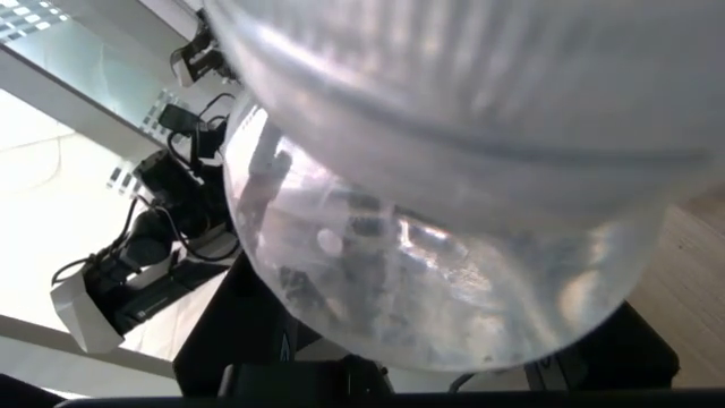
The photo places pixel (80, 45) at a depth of 2.10 meters.
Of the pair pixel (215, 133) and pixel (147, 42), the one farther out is pixel (147, 42).
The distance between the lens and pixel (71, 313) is 0.50 meters.
